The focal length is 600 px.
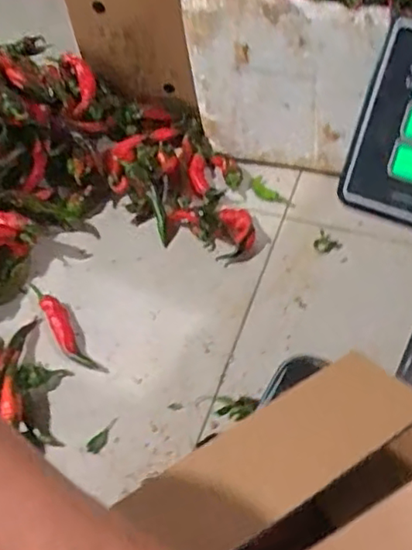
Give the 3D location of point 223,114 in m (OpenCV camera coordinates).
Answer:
(0.031, -0.227, 0.933)

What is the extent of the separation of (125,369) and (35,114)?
0.429 meters

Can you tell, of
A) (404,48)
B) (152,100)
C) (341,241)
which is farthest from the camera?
(152,100)

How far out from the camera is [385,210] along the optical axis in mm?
487

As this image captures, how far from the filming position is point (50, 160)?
949mm

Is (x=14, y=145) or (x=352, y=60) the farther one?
(x=14, y=145)

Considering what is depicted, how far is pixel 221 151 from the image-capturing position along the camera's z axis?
3.230ft

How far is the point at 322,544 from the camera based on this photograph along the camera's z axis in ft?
0.920

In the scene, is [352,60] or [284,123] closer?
[352,60]

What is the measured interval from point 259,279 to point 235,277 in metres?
0.037

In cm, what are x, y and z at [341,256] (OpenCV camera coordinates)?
(19.3, -2.6, 84.5)

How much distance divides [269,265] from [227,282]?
0.212 feet

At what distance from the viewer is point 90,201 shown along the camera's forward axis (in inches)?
38.32

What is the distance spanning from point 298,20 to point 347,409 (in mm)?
542

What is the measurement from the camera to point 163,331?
829mm

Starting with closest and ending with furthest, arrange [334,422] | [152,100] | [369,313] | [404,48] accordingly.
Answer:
[334,422] < [404,48] < [369,313] < [152,100]

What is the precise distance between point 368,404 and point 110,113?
73.0cm

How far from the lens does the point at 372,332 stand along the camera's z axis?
753mm

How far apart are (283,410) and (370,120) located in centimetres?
25.0

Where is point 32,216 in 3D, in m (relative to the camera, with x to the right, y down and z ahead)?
(-0.242, -0.076, 0.945)

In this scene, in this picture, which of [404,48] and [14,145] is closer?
[404,48]

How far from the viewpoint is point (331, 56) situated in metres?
0.792

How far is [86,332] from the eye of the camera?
2.811 feet
